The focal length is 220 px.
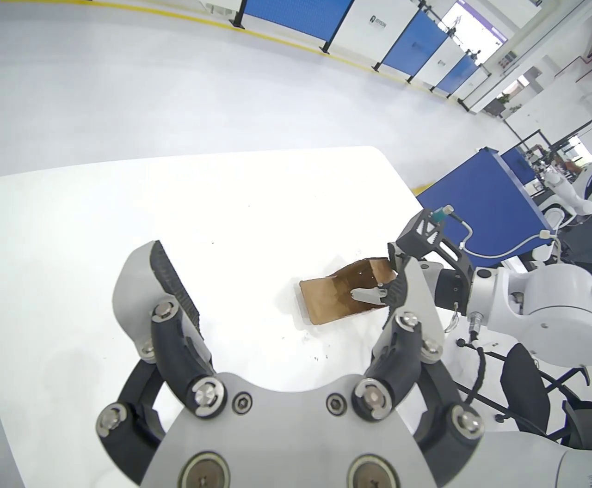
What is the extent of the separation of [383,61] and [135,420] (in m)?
5.288

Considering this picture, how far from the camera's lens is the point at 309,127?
2.021 metres

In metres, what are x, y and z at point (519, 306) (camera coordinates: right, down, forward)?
(0.264, 0.064, 0.234)

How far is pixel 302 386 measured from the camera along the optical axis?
1.080 feet

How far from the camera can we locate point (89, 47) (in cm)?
129.5

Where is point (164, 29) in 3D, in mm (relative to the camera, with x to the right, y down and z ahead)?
(-1040, -1851, 1710)

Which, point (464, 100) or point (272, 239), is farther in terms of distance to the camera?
point (464, 100)

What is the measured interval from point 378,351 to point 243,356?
276 mm

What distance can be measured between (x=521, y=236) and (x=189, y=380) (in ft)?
5.651

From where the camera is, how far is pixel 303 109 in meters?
2.114

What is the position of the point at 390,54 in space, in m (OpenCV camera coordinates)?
(1.792, -3.412, 3.656)

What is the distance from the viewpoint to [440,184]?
1.421 metres

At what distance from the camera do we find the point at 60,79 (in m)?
1.115

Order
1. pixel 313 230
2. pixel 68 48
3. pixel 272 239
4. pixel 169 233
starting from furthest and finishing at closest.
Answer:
1. pixel 68 48
2. pixel 313 230
3. pixel 272 239
4. pixel 169 233

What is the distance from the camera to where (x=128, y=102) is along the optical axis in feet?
4.131

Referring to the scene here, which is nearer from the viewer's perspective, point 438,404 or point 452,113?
point 438,404

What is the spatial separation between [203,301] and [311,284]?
0.180 meters

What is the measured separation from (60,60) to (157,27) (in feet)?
3.048

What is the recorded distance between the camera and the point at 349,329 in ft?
1.343

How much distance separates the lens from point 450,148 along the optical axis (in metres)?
3.709

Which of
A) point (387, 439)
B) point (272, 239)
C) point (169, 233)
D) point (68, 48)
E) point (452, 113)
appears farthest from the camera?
point (452, 113)

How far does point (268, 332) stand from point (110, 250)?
0.252m

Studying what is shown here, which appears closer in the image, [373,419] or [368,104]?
[373,419]
